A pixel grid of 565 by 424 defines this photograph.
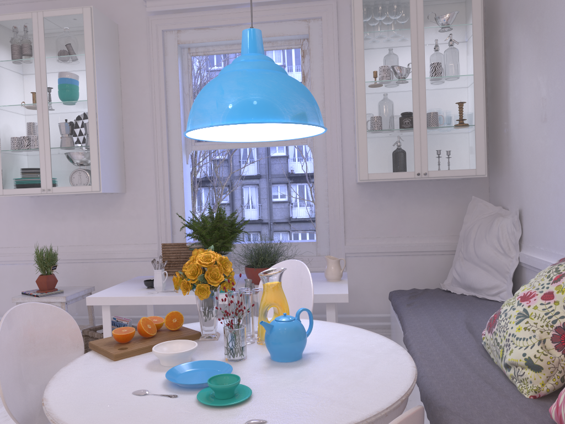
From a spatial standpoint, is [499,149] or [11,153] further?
[11,153]

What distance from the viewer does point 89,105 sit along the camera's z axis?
3.45 m

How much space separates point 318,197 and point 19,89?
2298mm

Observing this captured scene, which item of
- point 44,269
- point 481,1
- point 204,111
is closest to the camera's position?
point 204,111

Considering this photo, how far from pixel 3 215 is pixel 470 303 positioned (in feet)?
11.8

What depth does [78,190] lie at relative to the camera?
348 centimetres

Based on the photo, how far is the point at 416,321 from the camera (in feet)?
8.37

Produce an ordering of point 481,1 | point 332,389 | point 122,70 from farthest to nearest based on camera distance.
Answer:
point 122,70 → point 481,1 → point 332,389

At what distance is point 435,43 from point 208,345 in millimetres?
2429

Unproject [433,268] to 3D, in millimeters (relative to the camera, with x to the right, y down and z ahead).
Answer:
(1105, 414, 3584)

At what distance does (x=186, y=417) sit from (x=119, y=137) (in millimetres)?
2978

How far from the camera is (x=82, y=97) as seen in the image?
3453 mm

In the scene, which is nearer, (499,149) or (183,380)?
(183,380)

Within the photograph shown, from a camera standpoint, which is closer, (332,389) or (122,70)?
(332,389)

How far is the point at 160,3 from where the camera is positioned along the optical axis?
3.68m

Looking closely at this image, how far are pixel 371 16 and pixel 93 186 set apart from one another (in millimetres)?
2226

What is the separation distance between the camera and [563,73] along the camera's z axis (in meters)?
2.29

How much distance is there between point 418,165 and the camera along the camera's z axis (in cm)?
319

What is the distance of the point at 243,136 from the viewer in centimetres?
220

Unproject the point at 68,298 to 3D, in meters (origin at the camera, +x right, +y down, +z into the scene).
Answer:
(-1.47, 0.59, 3.35)

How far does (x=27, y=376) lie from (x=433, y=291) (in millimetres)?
2486

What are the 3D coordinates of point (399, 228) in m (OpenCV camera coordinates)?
(0.86, 0.12, 3.61)

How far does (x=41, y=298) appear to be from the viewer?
3.35 meters
